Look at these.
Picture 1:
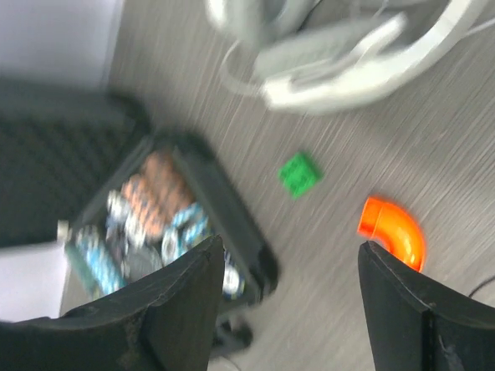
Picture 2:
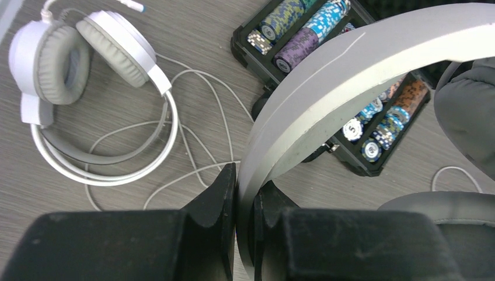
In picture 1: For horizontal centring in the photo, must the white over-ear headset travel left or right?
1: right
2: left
2

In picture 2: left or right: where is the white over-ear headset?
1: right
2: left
2

